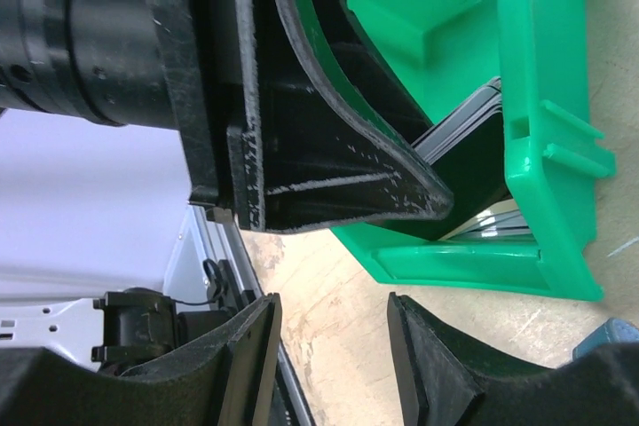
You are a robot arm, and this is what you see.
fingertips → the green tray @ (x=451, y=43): 0.19 metres
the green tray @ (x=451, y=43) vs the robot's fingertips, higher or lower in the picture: higher
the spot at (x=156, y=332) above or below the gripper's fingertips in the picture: below
